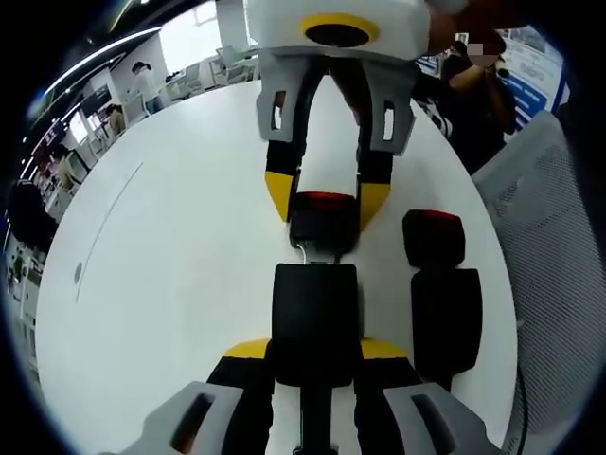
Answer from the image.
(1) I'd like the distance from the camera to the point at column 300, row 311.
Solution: It's about 106 mm away.
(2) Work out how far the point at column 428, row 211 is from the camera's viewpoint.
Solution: Somewhere near 143 mm.
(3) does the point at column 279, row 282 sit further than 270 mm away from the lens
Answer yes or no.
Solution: No
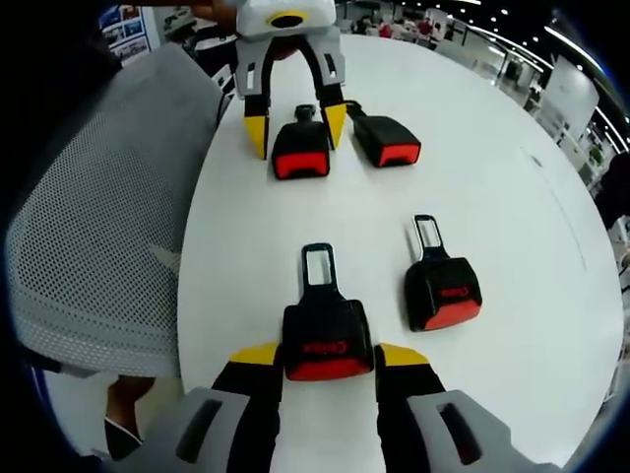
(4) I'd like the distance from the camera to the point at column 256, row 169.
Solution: It's about 205 mm away.
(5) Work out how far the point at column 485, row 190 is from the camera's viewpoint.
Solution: Somewhere near 197 mm.
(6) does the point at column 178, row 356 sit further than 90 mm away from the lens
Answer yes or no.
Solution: Yes
